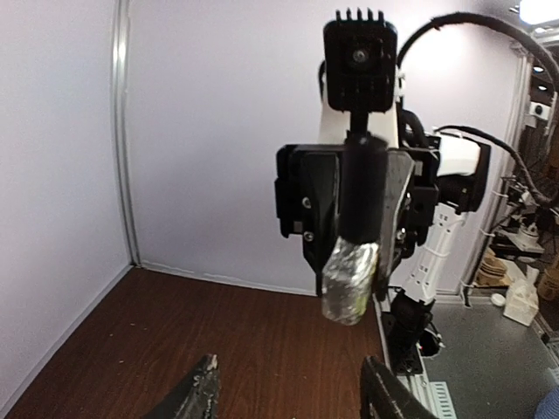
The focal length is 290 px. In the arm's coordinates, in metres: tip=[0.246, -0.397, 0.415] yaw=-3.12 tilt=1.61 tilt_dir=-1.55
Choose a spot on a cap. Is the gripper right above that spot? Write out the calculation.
Cap: at (362, 188)
Spot straight below the gripper: below the image
Gap right in the image ≈ 0.019 m
Gap up in the image ≈ 0.021 m
Image right, in the arm's axes = (cos(yaw), sin(yaw)) = (cos(-3.12), sin(-3.12)) = (-1.000, -0.022)
Image up, in the arm's axes = (-sin(yaw), cos(yaw)) = (0.022, -1.000)
Move = gap right * image right + gap up * image up = 0.019 * (-1.000, -0.022) + 0.021 * (0.022, -1.000) = (-0.019, -0.021) m
Target = tip + move = (0.246, -0.397) + (-0.019, -0.021) = (0.227, -0.418) m
Length of the move = sqrt((-0.019)^2 + (-0.021)^2) = 0.028 m
Lined up (within 0.02 m)? 0.028 >= 0.02, so no
